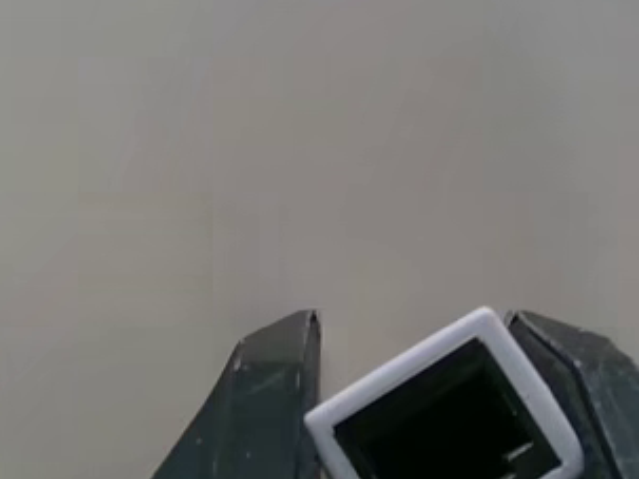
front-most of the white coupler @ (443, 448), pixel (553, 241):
the white coupler @ (443, 448)
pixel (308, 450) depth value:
7.5 cm
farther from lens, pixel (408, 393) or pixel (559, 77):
pixel (559, 77)
